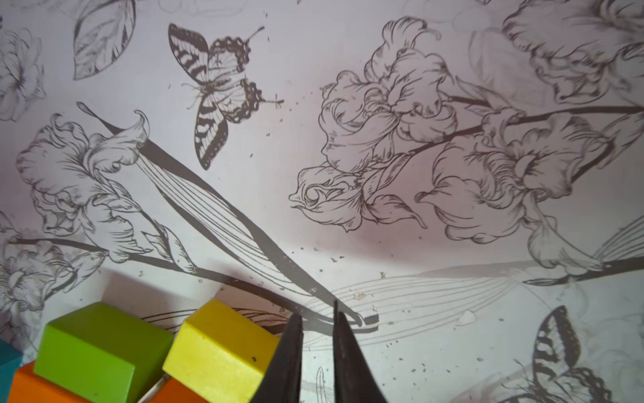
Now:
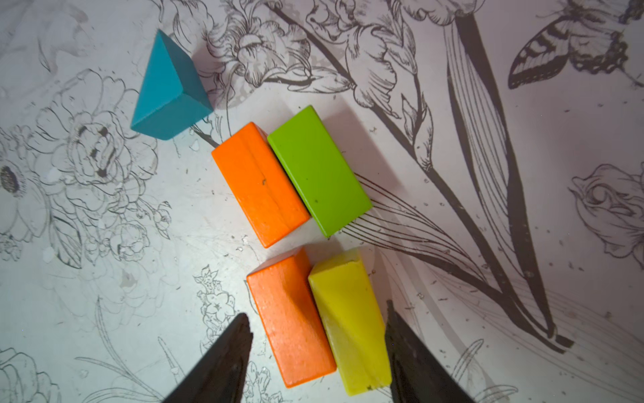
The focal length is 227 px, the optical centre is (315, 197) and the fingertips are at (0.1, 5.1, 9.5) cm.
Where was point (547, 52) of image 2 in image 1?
[211, 126]
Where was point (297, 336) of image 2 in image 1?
out of view
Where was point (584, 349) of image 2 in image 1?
[388, 314]
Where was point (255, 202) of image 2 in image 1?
out of view
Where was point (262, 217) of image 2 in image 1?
out of view
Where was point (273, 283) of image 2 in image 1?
out of view
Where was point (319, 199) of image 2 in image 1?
[97, 391]
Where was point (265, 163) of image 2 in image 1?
[45, 395]
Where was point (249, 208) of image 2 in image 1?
out of view
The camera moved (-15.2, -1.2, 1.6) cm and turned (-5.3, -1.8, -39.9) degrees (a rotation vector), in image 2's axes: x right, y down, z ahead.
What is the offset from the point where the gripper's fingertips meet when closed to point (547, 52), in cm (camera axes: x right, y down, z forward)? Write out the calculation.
In image 1: (211, 126)
Lens distortion: small
Without the rotation = (211, 126) rotated by (5.3, 1.8, 39.9) degrees = (293, 54)
Parallax in x = 293 - 547 = -254 px
Pixels from centre = 293 - 315 = -22 px
Depth = (focal length × move right - pixels from centre × move ahead) / parallax = (227 × (-15.2) - (-22) × 1.6) / (-254) = (-3450.4 - (-35.2)) / (-254) = -3415.2 / (-254) = 13.4 cm
Right of the camera ≈ 13.7 cm
Down from the camera ≈ -8.0 cm
Offset = (right, down, depth) - fingertips = (13.7, -8.0, 13.4) - (0.1, 5.1, 9.5) = (13.6, -13.1, 3.9) cm
If I closed now, would that point be between the fingertips? no
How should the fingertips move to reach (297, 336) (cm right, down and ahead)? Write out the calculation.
In image 1: out of view, so can't triangulate
Depth ≈ 12.5 cm
Right of the camera ≈ -1.0 cm
Down from the camera ≈ 7.1 cm
Offset = (right, down, depth) - fingertips = (-1.0, 7.1, 12.5) - (0.1, 5.1, 9.5) = (-1.1, 2.0, 3.0) cm
If I closed now, would that point be between the fingertips? no
